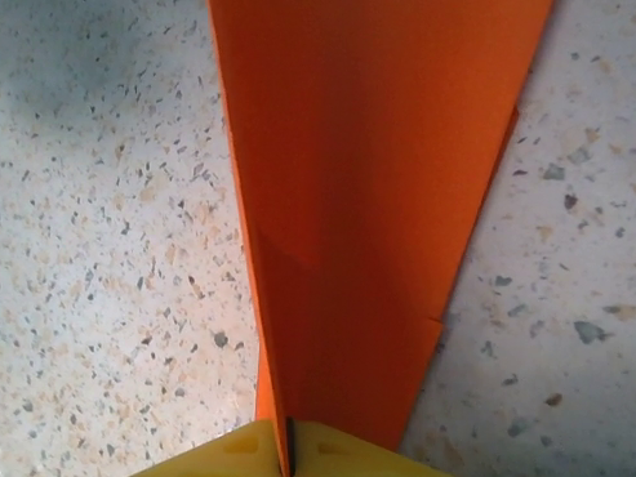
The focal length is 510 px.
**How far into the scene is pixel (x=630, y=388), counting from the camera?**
3.0 inches.

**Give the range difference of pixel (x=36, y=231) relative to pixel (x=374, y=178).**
2.1 inches.

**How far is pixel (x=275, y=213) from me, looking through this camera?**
4.2 inches.

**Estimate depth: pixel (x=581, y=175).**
3.4 inches.

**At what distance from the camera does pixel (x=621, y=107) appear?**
3.4 inches.

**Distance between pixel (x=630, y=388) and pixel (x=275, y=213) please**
2.7 inches.

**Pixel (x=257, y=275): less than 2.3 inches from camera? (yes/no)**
No.

